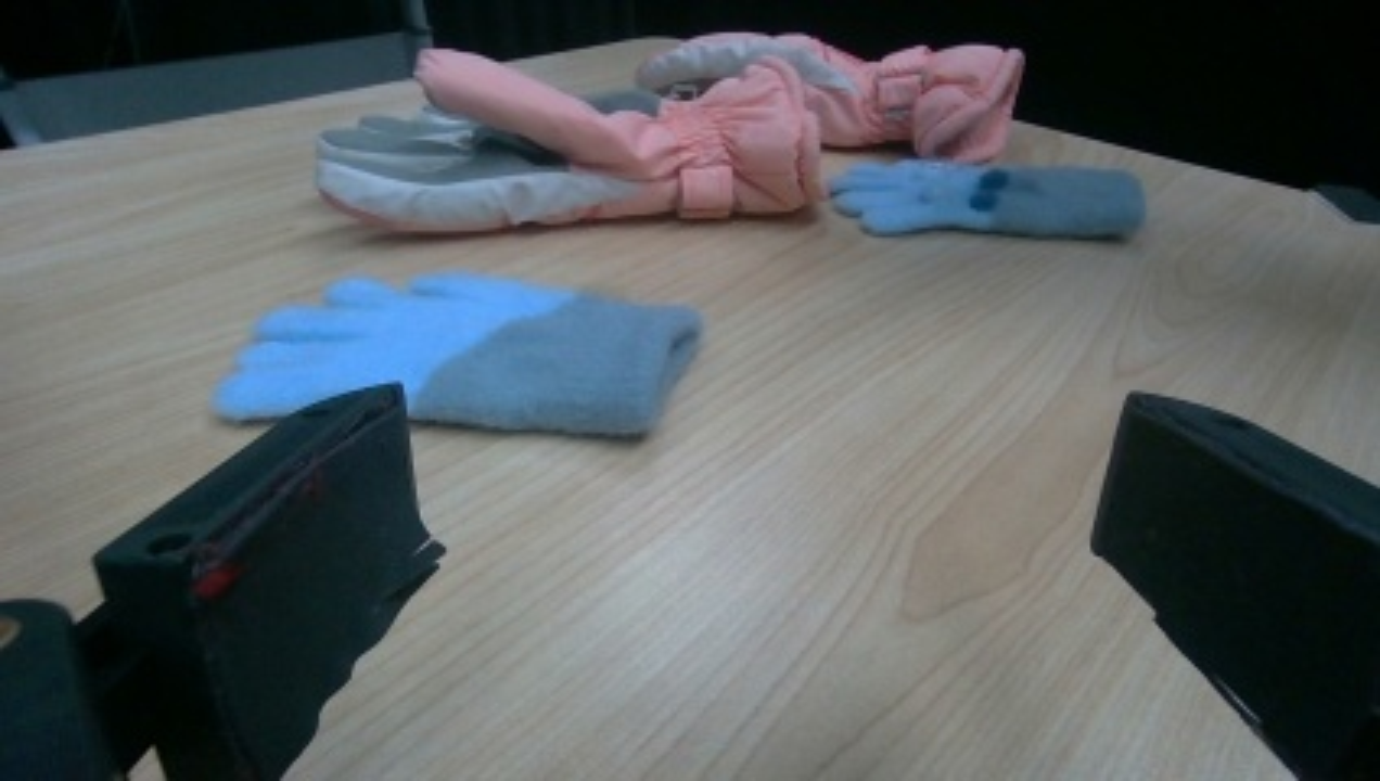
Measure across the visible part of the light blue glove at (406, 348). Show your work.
Physical size ≈ 13.4 cm
Edges: (254, 342), (686, 361)
Size in pixels = √((686 - 254)² + (361 - 342)²) = 432 px
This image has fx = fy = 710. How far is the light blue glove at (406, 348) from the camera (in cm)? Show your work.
Depth = focal length · physical size / size in pixels = 710 · 13.4 / 432 = 22.0 cm
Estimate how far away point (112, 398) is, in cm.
20.2
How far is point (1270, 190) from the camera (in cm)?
36.3
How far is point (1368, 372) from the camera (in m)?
0.229
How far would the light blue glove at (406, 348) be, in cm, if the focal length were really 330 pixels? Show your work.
Depth = focal length · physical size / size in pixels = 330 · 13.4 / 432 = 10.2 cm
